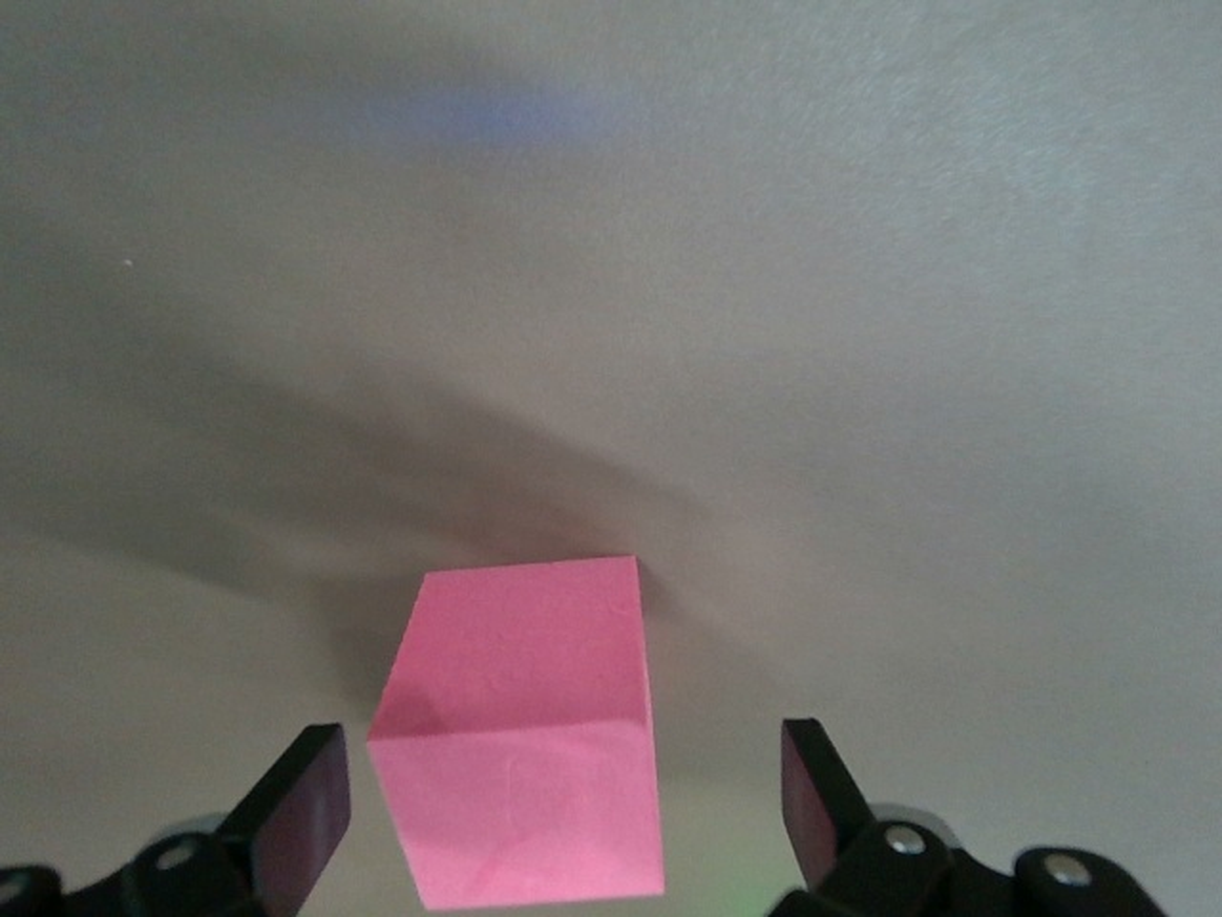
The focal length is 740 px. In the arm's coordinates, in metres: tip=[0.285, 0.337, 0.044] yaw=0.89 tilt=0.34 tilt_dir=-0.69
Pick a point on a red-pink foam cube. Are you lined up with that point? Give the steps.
Red-pink foam cube: pixel (518, 753)
Spot straight below the gripper: (567, 730)
Offset right in the picture ≈ -0.008 m
Offset up in the picture ≈ 0.010 m, ignoring height (the point only appears below the landing spot because of the viewpoint)
Picture right, in the arm's axes = (cos(yaw), sin(yaw)) = (cos(0.89), sin(0.89)) = (0.629, 0.777)
Picture up, in the arm's axes = (-sin(yaw), cos(yaw)) = (-0.777, 0.629)
Move = offset right × picture right + offset up × picture up = -0.008 × (0.629, 0.777) + 0.010 × (-0.777, 0.629) = (-0.013, 0.000) m
Target = tip + move = (0.285, 0.337) + (-0.013, 0.000) = (0.272, 0.337) m
Length of the move = √((-0.013)² + 0.000²) = 0.013 m
Lined up (within 0.02 m)? 0.013 < 0.02, so yes
